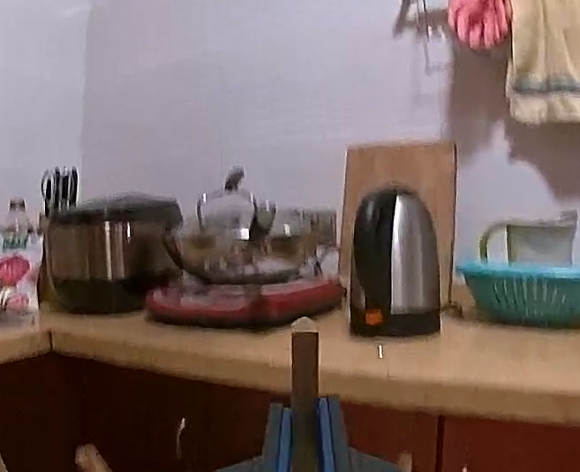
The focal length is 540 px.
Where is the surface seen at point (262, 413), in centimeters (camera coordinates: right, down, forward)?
(-3.8, 24.2, 71.8)

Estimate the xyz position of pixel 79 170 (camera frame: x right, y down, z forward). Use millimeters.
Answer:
(-695, -227, 1699)

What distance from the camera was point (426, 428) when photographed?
60.8 cm

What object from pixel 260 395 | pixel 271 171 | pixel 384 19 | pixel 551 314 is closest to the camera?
pixel 260 395

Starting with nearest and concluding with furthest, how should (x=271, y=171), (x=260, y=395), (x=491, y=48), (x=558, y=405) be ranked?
1. (x=558, y=405)
2. (x=260, y=395)
3. (x=491, y=48)
4. (x=271, y=171)

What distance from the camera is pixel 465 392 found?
22.43 inches

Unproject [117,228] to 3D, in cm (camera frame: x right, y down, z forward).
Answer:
(-34.6, -1.9, 105.5)

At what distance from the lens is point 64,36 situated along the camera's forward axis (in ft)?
5.30

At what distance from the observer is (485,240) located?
0.91 metres

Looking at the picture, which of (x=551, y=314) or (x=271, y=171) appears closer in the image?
(x=551, y=314)

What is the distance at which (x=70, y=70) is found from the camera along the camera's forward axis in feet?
5.38

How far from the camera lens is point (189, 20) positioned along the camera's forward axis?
1.48 m

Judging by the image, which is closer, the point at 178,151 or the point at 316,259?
the point at 316,259

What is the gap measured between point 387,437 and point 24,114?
141.5 centimetres

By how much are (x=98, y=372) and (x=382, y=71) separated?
887 mm

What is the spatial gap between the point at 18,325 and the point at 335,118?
2.752ft

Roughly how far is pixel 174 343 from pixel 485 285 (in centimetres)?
51.6

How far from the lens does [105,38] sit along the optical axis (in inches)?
64.94

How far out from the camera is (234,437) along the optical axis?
2.437 feet

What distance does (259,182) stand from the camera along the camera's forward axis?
136.5cm

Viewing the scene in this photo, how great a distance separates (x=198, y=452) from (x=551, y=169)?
2.867 feet

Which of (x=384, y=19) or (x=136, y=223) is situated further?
(x=384, y=19)

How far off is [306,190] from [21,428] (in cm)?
82.7
